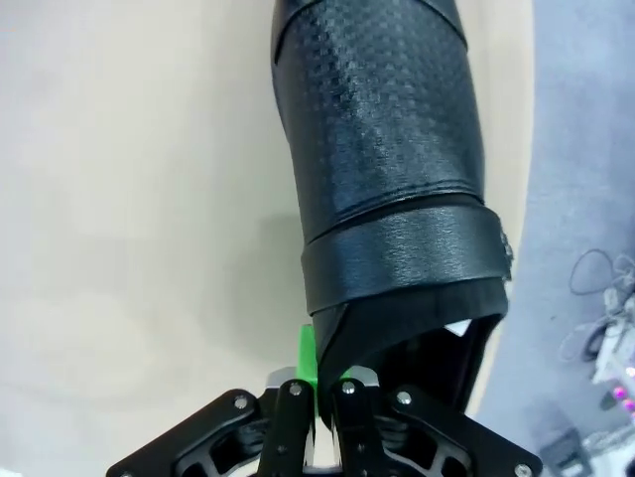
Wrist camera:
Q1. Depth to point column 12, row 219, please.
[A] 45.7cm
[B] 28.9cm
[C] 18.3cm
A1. [C] 18.3cm

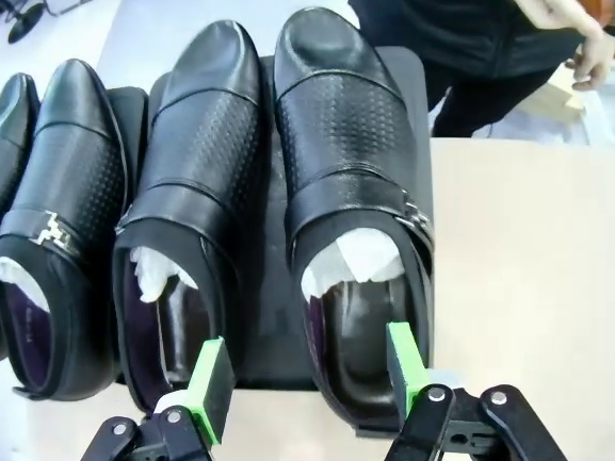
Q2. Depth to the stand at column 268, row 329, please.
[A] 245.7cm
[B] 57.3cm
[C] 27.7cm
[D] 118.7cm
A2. [C] 27.7cm

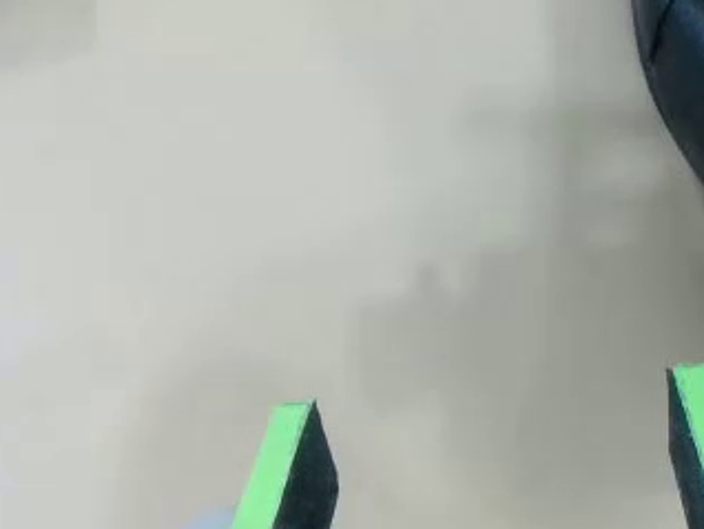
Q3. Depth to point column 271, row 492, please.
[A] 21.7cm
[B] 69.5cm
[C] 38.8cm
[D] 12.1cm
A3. [D] 12.1cm

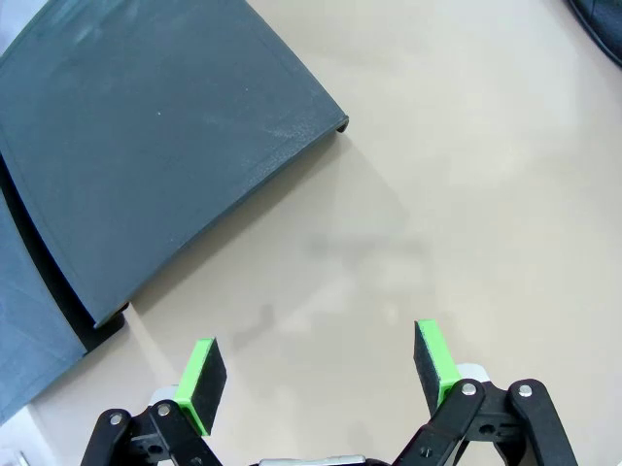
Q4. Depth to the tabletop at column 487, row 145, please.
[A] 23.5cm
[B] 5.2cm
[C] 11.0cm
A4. [A] 23.5cm

